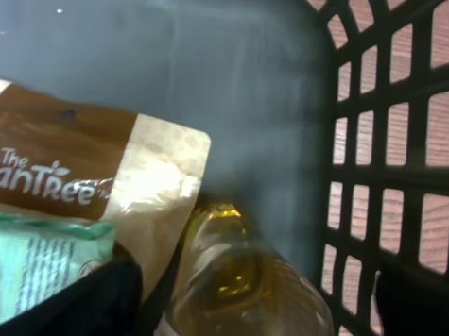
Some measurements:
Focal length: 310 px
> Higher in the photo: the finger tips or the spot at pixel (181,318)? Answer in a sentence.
In the photo, the finger tips appear higher than the spot at pixel (181,318).
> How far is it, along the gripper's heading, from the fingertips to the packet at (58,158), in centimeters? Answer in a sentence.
The packet at (58,158) lies ahead of the gripper tips, along the gripper axis, by 6.8 cm.
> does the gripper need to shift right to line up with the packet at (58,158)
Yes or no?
No.
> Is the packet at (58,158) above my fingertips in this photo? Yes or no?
Yes.
